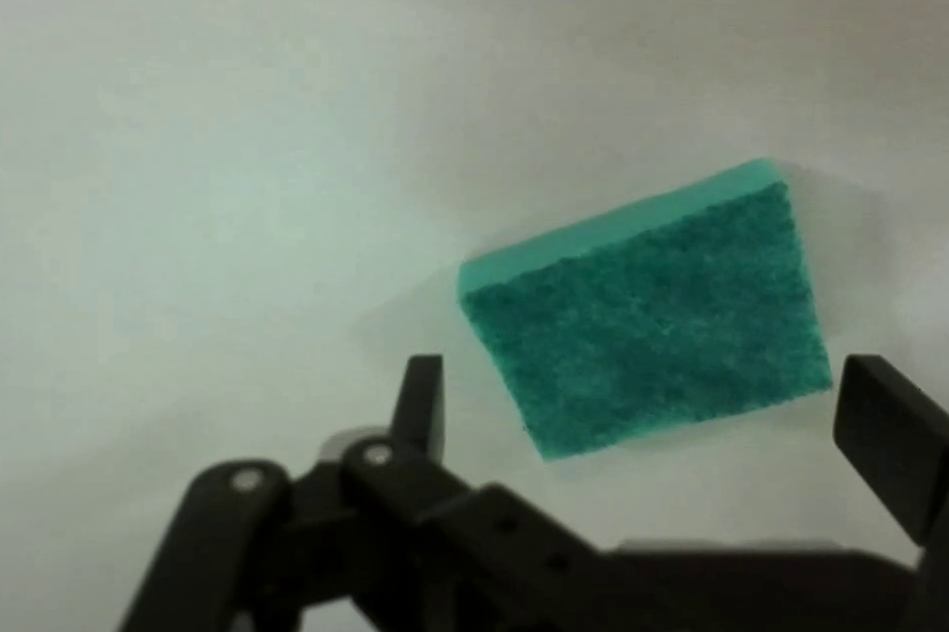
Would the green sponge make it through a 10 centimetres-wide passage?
yes
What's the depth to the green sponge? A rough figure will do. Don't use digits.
nineteen centimetres
